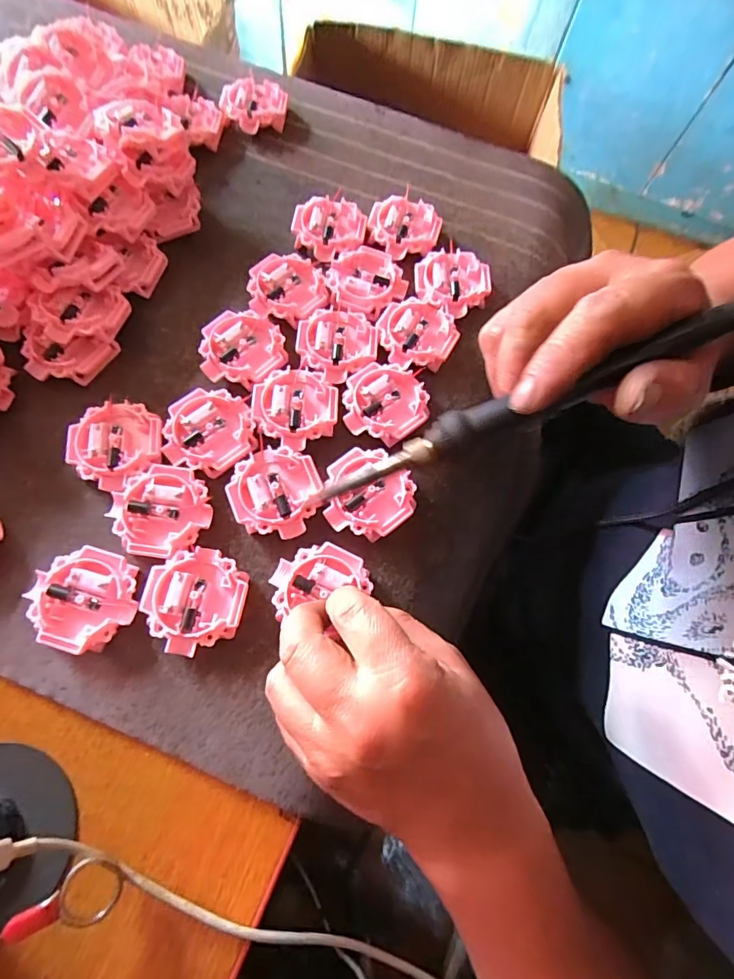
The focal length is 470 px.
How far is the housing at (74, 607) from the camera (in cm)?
25.4
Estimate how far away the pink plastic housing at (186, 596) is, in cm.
25.6
